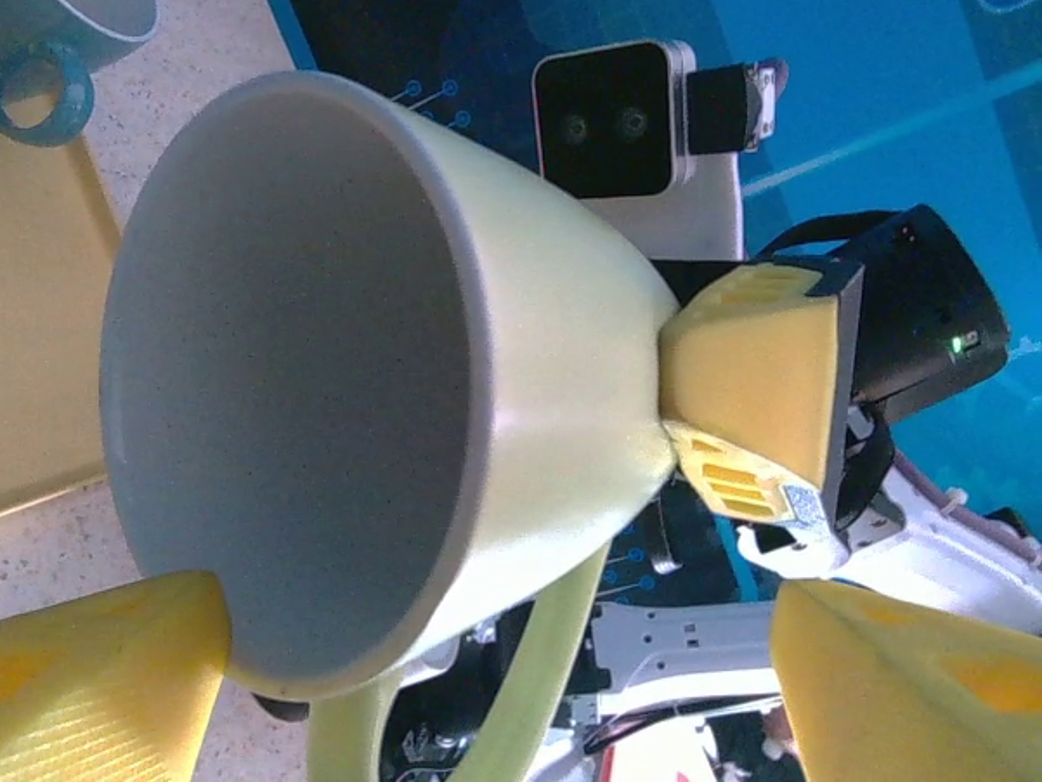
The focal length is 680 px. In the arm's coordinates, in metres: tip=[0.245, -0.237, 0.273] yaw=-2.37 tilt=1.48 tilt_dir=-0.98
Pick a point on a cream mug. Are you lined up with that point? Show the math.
Cream mug: at (380, 417)
Going straight down, the gripper lands at: (496, 612)
Offset right in the picture ≈ -0.004 m
Offset up in the picture ≈ 0.046 m
Picture right, in the arm's axes = (cos(yaw), sin(yaw)) = (cos(-2.37), sin(-2.37)) = (-0.717, -0.697)
Picture up, in the arm's axes = (-sin(yaw), cos(yaw)) = (0.697, -0.717)
Move = offset right × picture right + offset up × picture up = -0.004 × (-0.717, -0.697) + 0.046 × (0.697, -0.717) = (0.035, -0.030) m
Target = tip + move = (0.245, -0.237) + (0.035, -0.030) = (0.280, -0.267) m
Distance to move = √(0.035² + (-0.030)²) = 0.046 m
Lined up (within 0.02 m)? 0.046 ≥ 0.02, so no
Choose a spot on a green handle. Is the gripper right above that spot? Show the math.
Green handle: at (345, 722)
Going straight down, the gripper lands at: (496, 612)
Offset right in the picture ≈ 0.004 m
Offset up in the picture ≈ -0.009 m
Picture right, in the arm's axes = (cos(yaw), sin(yaw)) = (cos(-2.37), sin(-2.37)) = (-0.717, -0.697)
Picture up, in the arm's axes = (-sin(yaw), cos(yaw)) = (0.697, -0.717)
Move = offset right × picture right + offset up × picture up = 0.004 × (-0.717, -0.697) + (-0.009) × (0.697, -0.717) = (-0.009, 0.004) m
Target = tip + move = (0.245, -0.237) + (-0.009, 0.004) = (0.236, -0.233) m
Distance to move = √((-0.009)² + 0.004²) = 0.010 m
Lined up (within 0.02 m)? 0.010 < 0.02, so yes
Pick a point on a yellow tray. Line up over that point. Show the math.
Yellow tray: at (26, 234)
Going straight down, the gripper lands at: (496, 612)
Offset right in the picture ≈ -0.045 m
Offset up in the picture ≈ 0.255 m
Picture right, in the arm's axes = (cos(yaw), sin(yaw)) = (cos(-2.37), sin(-2.37)) = (-0.717, -0.697)
Picture up, in the arm's axes = (-sin(yaw), cos(yaw)) = (0.697, -0.717)
Move = offset right × picture right + offset up × picture up = -0.045 × (-0.717, -0.697) + 0.255 × (0.697, -0.717) = (0.210, -0.151) m
Target = tip + move = (0.245, -0.237) + (0.210, -0.151) = (0.455, -0.388) m
Distance to move = √(0.210² + (-0.151)²) = 0.259 m
Lined up before the move (within 0.02 m)? 0.259 ≥ 0.02, so no
